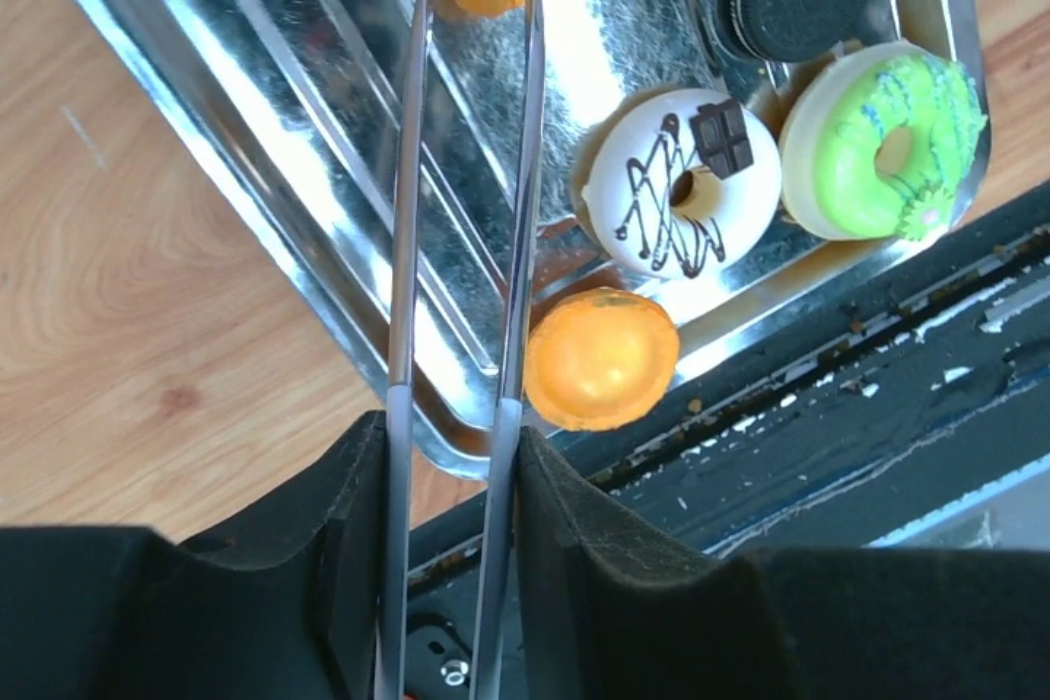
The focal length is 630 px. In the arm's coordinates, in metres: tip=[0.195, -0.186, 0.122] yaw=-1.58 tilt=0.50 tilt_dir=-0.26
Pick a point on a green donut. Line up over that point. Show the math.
Green donut: pixel (915, 94)
Where the gripper would land: (421, 295)
Gap right in the image ≈ 0.163 m
Gap up in the image ≈ 0.079 m
Image right, in the arm's axes = (cos(yaw), sin(yaw)) = (cos(-1.58), sin(-1.58)) = (-0.009, -1.000)
Image up, in the arm's axes = (-sin(yaw), cos(yaw)) = (1.000, -0.009)
Move = gap right × image right + gap up × image up = 0.163 × (-0.009, -1.000) + 0.079 × (1.000, -0.009) = (0.078, -0.164) m
Target = tip + move = (0.195, -0.186) + (0.078, -0.164) = (0.273, -0.350) m
Length of the move = √(0.078² + (-0.164)²) = 0.182 m
Lined up before the move (within 0.02 m)? 0.182 ≥ 0.02, so no
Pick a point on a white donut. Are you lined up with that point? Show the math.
White donut: pixel (678, 241)
Where the gripper would land: (421, 295)
Gap right in the image ≈ 0.089 m
Gap up in the image ≈ 0.028 m
Image right, in the arm's axes = (cos(yaw), sin(yaw)) = (cos(-1.58), sin(-1.58)) = (-0.009, -1.000)
Image up, in the arm's axes = (-sin(yaw), cos(yaw)) = (1.000, -0.009)
Move = gap right × image right + gap up × image up = 0.089 × (-0.009, -1.000) + 0.028 × (1.000, -0.009) = (0.027, -0.089) m
Target = tip + move = (0.195, -0.186) + (0.027, -0.089) = (0.222, -0.275) m
Length of the move = √(0.027² + (-0.089)²) = 0.093 m
Lined up (within 0.02 m)? 0.093 ≥ 0.02, so no
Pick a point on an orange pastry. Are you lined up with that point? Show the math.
Orange pastry: pixel (605, 343)
Where the gripper would land: (421, 295)
Gap right in the image ≈ 0.068 m
Gap up in the image ≈ -0.011 m
Image right, in the arm's axes = (cos(yaw), sin(yaw)) = (cos(-1.58), sin(-1.58)) = (-0.009, -1.000)
Image up, in the arm's axes = (-sin(yaw), cos(yaw)) = (1.000, -0.009)
Move = gap right × image right + gap up × image up = 0.068 × (-0.009, -1.000) + (-0.011) × (1.000, -0.009) = (-0.012, -0.068) m
Target = tip + move = (0.195, -0.186) + (-0.012, -0.068) = (0.183, -0.254) m
Length of the move = √((-0.012)² + (-0.068)²) = 0.069 m
Lined up (within 0.02 m)? 0.069 ≥ 0.02, so no
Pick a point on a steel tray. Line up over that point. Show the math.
Steel tray: pixel (266, 76)
Where the gripper would land: (421, 295)
Gap right in the image ≈ -0.052 m
Gap up in the image ≈ 0.081 m
Image right, in the arm's axes = (cos(yaw), sin(yaw)) = (cos(-1.58), sin(-1.58)) = (-0.009, -1.000)
Image up, in the arm's axes = (-sin(yaw), cos(yaw)) = (1.000, -0.009)
Move = gap right × image right + gap up × image up = -0.052 × (-0.009, -1.000) + 0.081 × (1.000, -0.009) = (0.081, 0.051) m
Target = tip + move = (0.195, -0.186) + (0.081, 0.051) = (0.276, -0.135) m
Length of the move = √(0.081² + 0.051²) = 0.096 m
Lined up before the move (within 0.02 m)? 0.096 ≥ 0.02, so no
